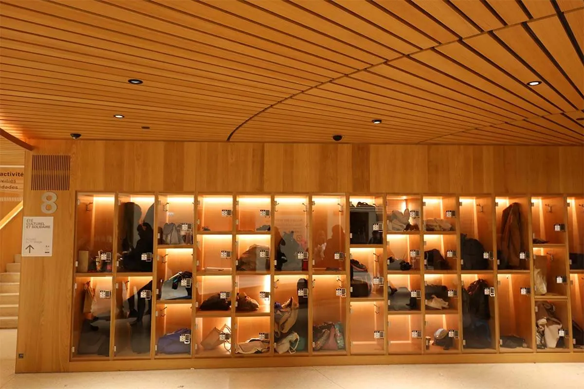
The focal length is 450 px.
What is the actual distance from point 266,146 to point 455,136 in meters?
2.47

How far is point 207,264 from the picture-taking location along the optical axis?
20.1 feet

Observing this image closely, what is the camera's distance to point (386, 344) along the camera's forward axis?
6.02 metres

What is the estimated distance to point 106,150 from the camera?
5.93 metres

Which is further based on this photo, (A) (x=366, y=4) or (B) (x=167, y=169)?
(B) (x=167, y=169)

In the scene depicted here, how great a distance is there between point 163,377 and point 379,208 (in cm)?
352

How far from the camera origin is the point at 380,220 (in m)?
6.20

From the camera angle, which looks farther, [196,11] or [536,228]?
[536,228]

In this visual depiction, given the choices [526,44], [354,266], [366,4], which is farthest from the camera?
[354,266]

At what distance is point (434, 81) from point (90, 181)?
450 cm

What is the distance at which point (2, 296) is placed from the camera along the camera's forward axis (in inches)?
341

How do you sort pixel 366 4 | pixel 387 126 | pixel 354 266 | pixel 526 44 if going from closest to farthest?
pixel 366 4 < pixel 526 44 < pixel 387 126 < pixel 354 266

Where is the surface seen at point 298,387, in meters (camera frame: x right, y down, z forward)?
(0.07, 2.18, 5.05)

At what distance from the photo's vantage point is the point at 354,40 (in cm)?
279

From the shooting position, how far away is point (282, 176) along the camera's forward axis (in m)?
6.11

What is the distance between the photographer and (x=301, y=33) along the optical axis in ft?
8.86

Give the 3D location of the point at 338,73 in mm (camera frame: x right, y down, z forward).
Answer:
(355, -915, 3396)

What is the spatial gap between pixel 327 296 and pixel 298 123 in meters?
2.49

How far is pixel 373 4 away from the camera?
92.7 inches

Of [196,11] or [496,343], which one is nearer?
[196,11]

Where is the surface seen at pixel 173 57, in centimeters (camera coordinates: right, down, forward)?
(-81, -93, 306)

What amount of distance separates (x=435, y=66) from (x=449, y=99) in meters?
0.88

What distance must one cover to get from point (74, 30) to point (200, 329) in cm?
433
